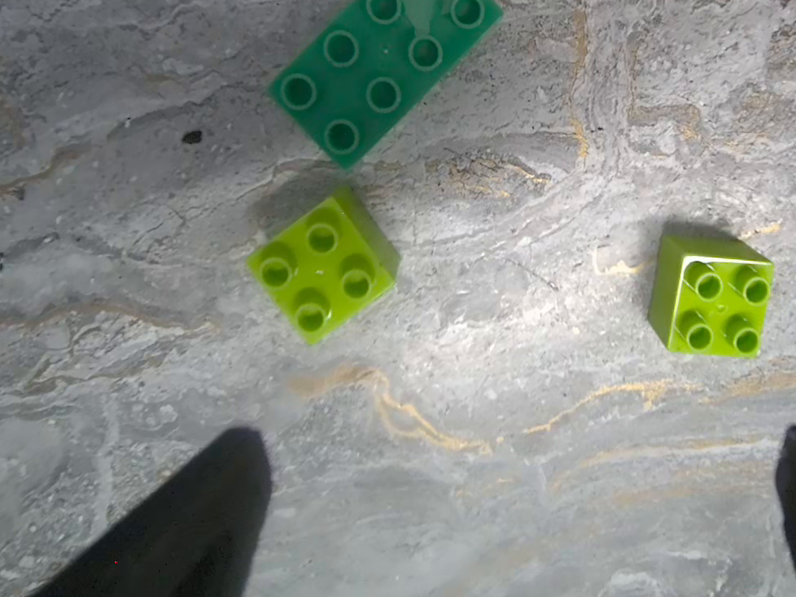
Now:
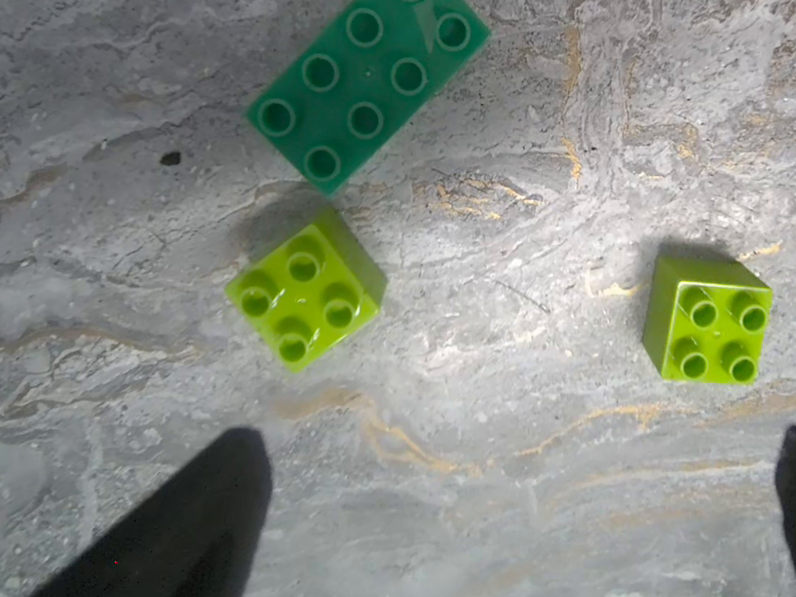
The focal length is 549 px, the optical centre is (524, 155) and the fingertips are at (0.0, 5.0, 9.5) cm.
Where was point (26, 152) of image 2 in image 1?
[52, 130]
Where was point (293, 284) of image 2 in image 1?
[312, 255]
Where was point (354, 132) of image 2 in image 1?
[373, 106]
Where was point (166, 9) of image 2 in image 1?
out of view
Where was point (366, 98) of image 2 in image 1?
[385, 73]
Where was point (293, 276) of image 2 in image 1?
[312, 247]
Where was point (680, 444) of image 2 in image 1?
[686, 421]
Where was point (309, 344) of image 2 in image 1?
[326, 318]
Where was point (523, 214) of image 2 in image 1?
[532, 192]
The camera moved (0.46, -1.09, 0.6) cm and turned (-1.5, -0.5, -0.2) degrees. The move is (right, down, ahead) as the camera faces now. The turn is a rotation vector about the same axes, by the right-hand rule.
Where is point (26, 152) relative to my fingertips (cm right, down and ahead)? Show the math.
Match in image 1: (52, 130)
Lens distortion: small
Corrected for the turn = (52, 130) rotated by (1.5, 0.5, 0.2) degrees = (60, 114)
Shift in y = 114 - 152 = -38 px
Pixels from centre = 114 - 155 = -41 px
Depth = (focal length * move down - pixels from centre * move ahead) / shift = (549 * (-1.09) - (-41) * 0.6) / (-38) = (-598.41 - (-24.6)) / (-38) = -573.81 / (-38) = 15.1 cm
Right of the camera = (x - centre x) * depth / focal length = (26 - 524) * 15.1 / 549 = -13.7 cm
Down from the camera = (y - centre y) * depth / focal length = (152 - 155) * 15.1 / 549 = -0.1 cm
From the fingertips = (right, down, depth) - fingertips = (-13.7, -0.1, 15.1) - (0.0, 5.0, 9.5) = (-13.7, -5.1, 5.6) cm
Between the fingers? no
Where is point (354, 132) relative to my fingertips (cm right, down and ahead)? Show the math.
Match in image 1: (373, 106)
Lens distortion: small
Corrected for the turn = (373, 106) rotated by (1.5, 0.5, 0.2) degrees = (378, 91)
Shift in y = 91 - 132 = -41 px
Pixels from centre = 91 - 155 = -64 px
Depth = (focal length * move down - pixels from centre * move ahead) / shift = (549 * (-1.09) - (-64) * 0.6) / (-41) = (-598.41 - (-38.4)) / (-41) = -560.01 / (-41) = 13.7 cm
Right of the camera = (x - centre x) * depth / focal length = (354 - 524) * 13.7 / 549 = -4.2 cm
Down from the camera = (y - centre y) * depth / focal length = (132 - 155) * 13.7 / 549 = -0.6 cm
From the fingertips = (right, down, depth) - fingertips = (-4.2, -0.6, 13.7) - (0.0, 5.0, 9.5) = (-4.2, -5.6, 4.2) cm
Between the fingers? no
